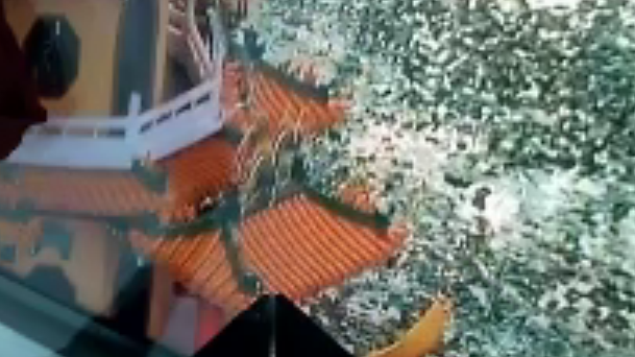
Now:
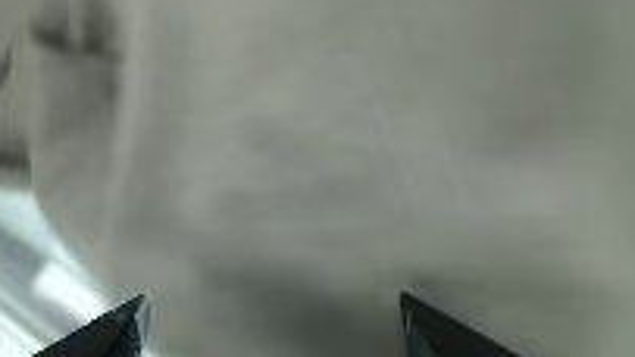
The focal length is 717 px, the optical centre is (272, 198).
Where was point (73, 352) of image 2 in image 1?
on the gripper
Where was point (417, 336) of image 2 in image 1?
on the gripper
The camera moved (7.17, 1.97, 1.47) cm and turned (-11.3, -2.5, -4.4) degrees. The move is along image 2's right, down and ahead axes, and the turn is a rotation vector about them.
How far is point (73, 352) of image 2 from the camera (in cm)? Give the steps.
Match in image 1: it moves with the camera, so can't triangulate
Depth by eye ≈ 15.5 cm
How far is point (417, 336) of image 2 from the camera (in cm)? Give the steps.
Match in image 1: it moves with the camera, so can't triangulate
Depth by eye ≈ 17.7 cm
